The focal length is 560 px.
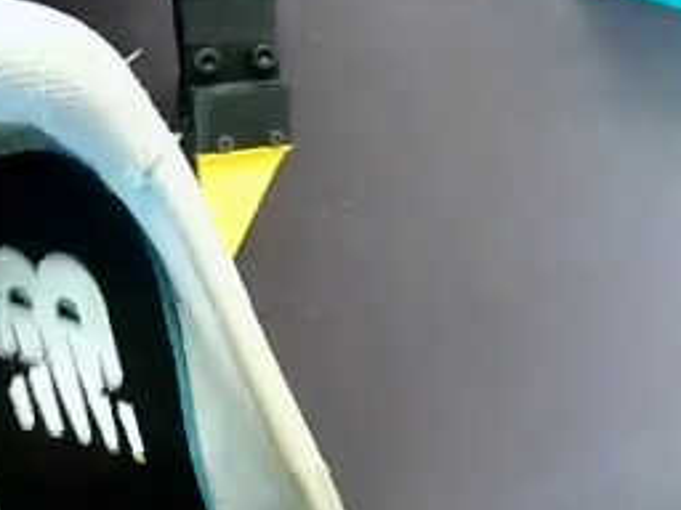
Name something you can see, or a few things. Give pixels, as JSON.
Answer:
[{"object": "black insole", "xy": [57, 359]}]

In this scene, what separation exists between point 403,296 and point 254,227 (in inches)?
2.35

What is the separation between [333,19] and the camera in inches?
7.52

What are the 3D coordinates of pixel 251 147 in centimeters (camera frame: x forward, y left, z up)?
(11.4, 1.8, 2.2)

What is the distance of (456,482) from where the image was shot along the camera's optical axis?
0.21 meters

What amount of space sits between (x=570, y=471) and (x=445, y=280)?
124 millimetres

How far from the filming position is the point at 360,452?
194 millimetres

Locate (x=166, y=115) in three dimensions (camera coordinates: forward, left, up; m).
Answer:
(0.166, 0.053, 0.045)

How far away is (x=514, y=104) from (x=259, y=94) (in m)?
0.15

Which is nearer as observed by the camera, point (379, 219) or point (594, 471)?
point (379, 219)

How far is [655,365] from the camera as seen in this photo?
10.64 inches

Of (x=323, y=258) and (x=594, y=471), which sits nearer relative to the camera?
(x=323, y=258)

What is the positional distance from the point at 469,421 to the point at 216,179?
0.15 metres

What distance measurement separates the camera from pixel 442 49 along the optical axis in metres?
0.21

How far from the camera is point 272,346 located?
181mm

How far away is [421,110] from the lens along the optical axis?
0.20 metres

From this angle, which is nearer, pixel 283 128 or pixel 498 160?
pixel 283 128

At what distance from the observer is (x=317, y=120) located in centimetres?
18.7
